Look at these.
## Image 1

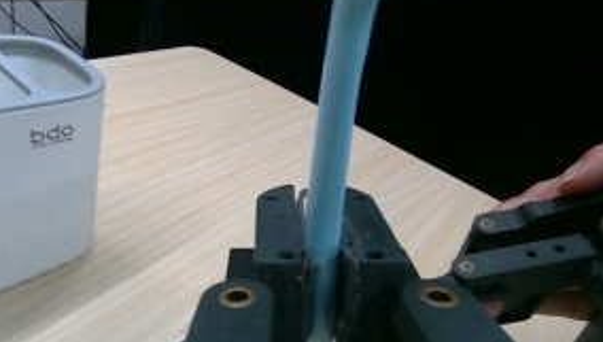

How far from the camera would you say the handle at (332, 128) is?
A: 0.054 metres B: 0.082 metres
B
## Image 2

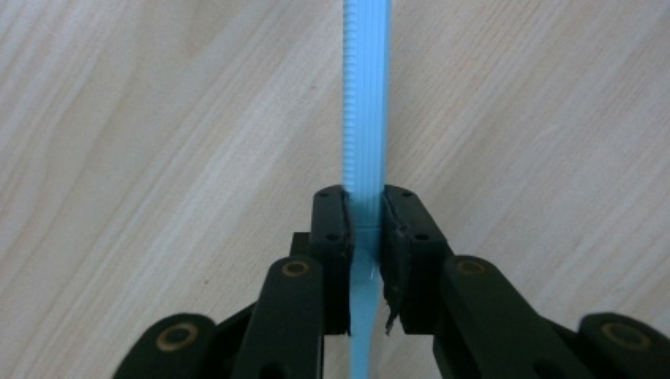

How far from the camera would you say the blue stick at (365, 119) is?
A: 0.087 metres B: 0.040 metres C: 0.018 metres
A
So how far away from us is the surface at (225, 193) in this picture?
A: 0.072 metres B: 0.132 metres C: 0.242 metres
B
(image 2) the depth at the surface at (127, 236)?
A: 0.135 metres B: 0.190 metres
A
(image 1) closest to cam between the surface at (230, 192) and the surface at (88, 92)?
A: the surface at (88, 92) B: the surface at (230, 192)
A
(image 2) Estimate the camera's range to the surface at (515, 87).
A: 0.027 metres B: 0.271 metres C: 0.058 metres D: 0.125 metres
D
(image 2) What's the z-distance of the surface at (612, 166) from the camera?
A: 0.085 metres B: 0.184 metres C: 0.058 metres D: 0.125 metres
D
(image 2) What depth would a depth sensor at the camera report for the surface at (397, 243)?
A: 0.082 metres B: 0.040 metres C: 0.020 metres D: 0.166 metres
A
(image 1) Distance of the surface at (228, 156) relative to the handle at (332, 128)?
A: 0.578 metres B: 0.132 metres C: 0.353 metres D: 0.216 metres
C
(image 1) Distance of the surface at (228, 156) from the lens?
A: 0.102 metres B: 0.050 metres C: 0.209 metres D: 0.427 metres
D
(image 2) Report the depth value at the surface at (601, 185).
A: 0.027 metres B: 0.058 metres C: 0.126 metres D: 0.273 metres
C
